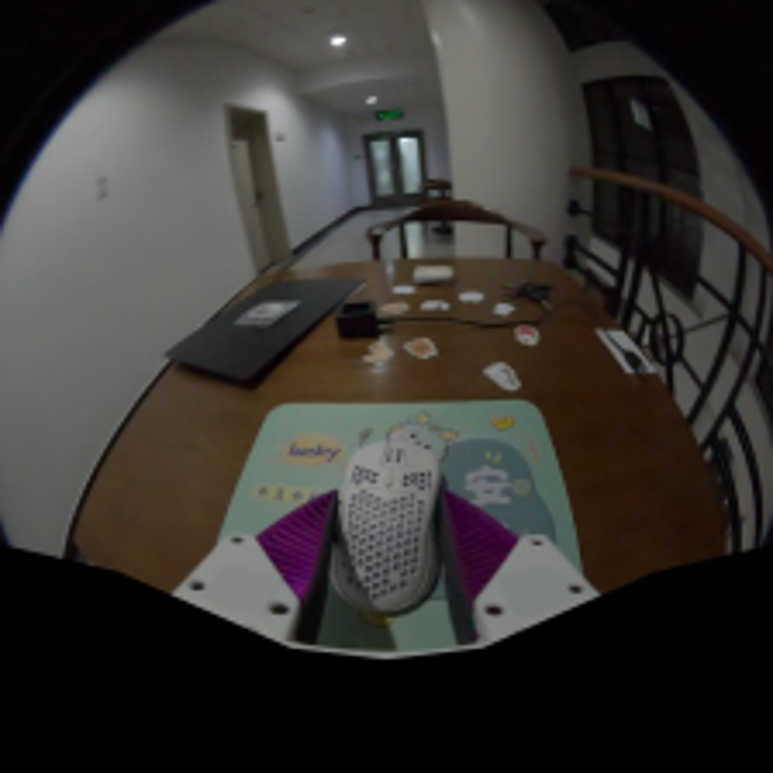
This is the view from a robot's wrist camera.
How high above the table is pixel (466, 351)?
It's 0.0 cm up.
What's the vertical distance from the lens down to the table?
It's 20.0 cm up.
